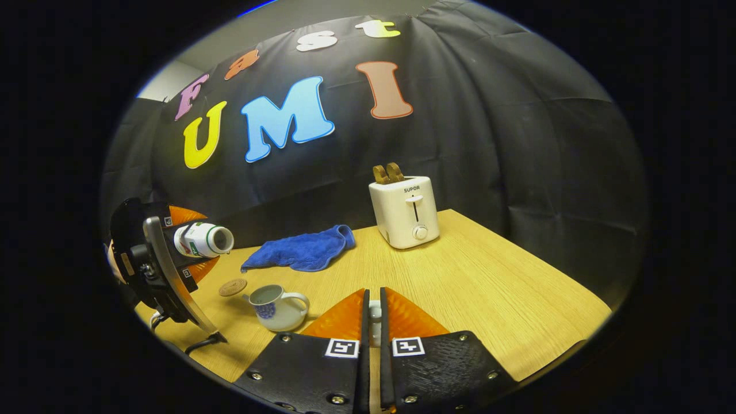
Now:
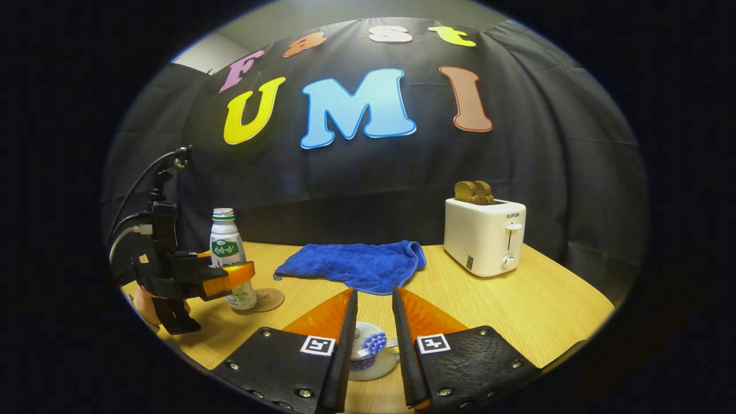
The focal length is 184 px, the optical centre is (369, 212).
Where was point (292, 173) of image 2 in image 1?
[243, 185]
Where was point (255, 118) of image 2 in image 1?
[207, 142]
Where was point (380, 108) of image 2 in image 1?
[303, 116]
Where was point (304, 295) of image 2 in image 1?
[261, 280]
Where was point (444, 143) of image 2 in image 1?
[365, 134]
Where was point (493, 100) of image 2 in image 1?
[413, 85]
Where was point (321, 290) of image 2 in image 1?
[273, 274]
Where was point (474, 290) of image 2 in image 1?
[390, 261]
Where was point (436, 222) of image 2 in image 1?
[368, 206]
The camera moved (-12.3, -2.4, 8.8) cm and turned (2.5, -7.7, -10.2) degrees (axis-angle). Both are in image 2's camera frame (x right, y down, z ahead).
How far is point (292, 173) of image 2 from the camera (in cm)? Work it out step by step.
Match in image 1: (243, 185)
Lens distortion: too large to triangulate
Depth by eye ≈ 57.5 cm
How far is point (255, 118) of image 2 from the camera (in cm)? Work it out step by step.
Match in image 1: (207, 142)
Lens distortion: too large to triangulate
Depth by eye ≈ 52.0 cm
